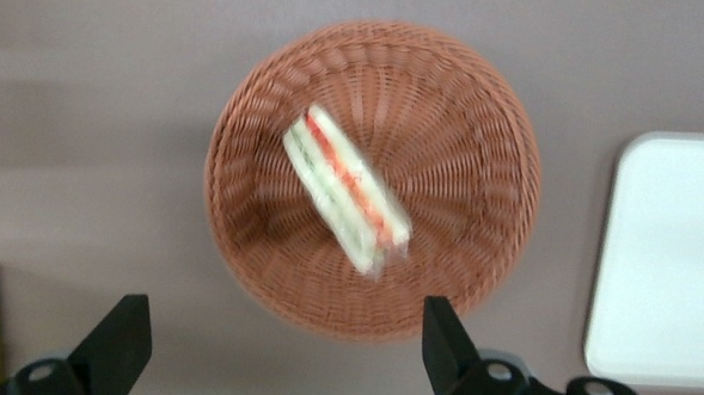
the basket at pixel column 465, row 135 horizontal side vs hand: right
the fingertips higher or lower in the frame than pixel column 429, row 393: higher
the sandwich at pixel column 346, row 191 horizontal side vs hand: right
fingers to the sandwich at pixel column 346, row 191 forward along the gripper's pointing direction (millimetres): 205
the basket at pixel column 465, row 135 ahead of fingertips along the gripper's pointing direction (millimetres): 279
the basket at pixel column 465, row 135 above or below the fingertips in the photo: above
